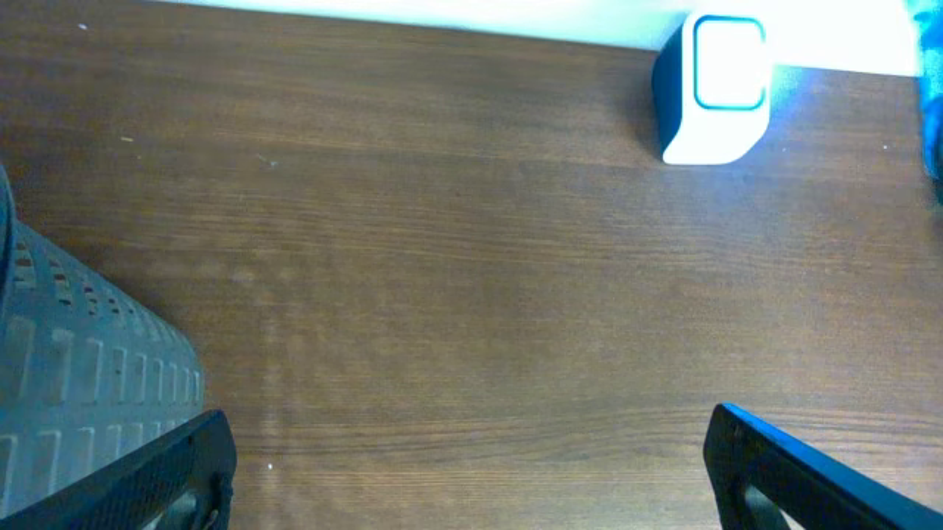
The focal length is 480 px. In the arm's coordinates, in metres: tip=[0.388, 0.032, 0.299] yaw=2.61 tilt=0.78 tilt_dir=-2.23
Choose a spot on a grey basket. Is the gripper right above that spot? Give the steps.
Grey basket: at (99, 367)
Where the gripper would land: (421, 423)
Offset right in the image ≈ -0.144 m
Offset up in the image ≈ 0.022 m
Image right, in the arm's axes = (cos(yaw), sin(yaw)) = (cos(2.61), sin(2.61)) = (-0.862, 0.507)
Image up, in the arm's axes = (-sin(yaw), cos(yaw)) = (-0.507, -0.862)
Move = offset right · image right + offset up · image up = -0.144 · (-0.862, 0.507) + 0.022 · (-0.507, -0.862) = (0.113, -0.092) m
Goal = tip + move = (0.388, 0.032) + (0.113, -0.092) = (0.501, -0.060) m
Distance to move = √(0.113² + (-0.092)²) = 0.146 m
Lined up (within 0.02 m)? 0.146 ≥ 0.02, so no
